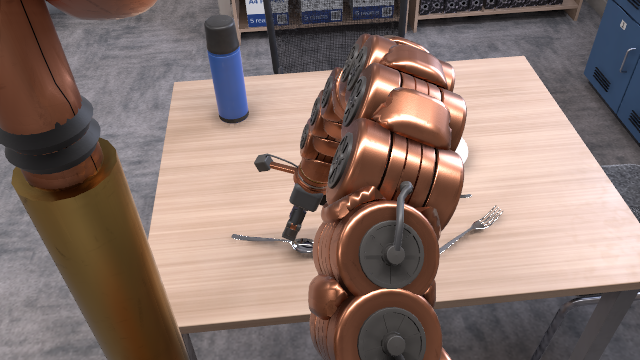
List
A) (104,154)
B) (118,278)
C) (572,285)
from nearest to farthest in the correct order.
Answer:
(104,154), (118,278), (572,285)

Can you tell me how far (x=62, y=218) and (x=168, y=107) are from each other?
2.606 metres

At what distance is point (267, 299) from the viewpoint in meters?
1.048

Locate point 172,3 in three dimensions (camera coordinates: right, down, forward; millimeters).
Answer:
(-935, -1119, 3617)

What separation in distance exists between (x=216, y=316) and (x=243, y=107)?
0.585 metres

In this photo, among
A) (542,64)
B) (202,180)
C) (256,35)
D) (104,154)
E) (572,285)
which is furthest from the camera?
(256,35)

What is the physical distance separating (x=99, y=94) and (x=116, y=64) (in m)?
0.285

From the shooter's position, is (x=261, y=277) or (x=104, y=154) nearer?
(x=104, y=154)

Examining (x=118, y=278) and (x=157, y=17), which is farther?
(x=157, y=17)

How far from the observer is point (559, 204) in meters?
1.205

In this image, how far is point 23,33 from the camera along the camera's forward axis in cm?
23.1

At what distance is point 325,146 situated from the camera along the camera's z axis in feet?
2.850

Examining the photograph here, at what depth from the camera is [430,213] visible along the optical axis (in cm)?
48.3

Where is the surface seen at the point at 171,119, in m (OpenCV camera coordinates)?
(-0.381, -0.155, 1.463)

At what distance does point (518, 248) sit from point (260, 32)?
8.245 feet

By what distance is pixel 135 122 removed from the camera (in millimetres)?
2704

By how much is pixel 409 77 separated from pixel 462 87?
3.451ft

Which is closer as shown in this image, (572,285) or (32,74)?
(32,74)

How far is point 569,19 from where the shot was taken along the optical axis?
10.904 ft

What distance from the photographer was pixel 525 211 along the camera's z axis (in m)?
1.193

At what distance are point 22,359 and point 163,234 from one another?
993 mm

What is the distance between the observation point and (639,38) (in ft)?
7.649

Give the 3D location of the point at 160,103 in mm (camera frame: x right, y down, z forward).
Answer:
(-786, -377, 2813)
